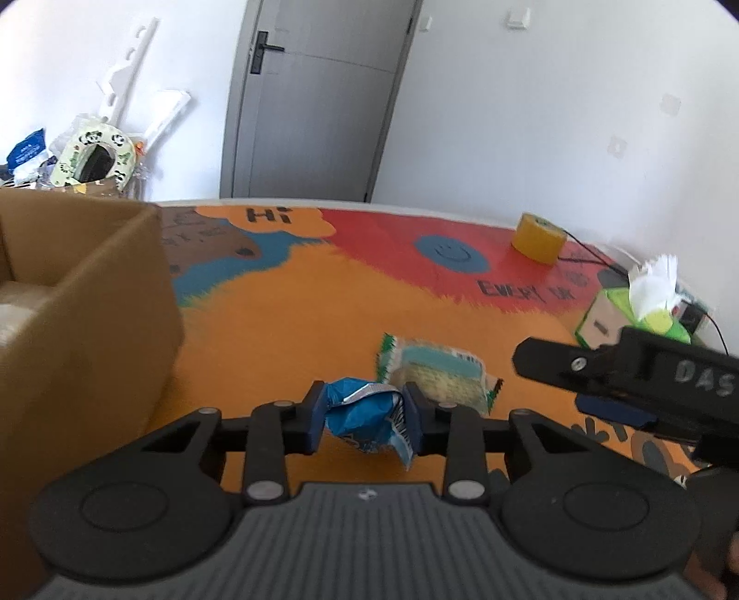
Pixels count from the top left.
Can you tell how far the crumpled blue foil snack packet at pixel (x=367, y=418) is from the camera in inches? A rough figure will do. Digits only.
5
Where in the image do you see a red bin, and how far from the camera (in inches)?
not in frame
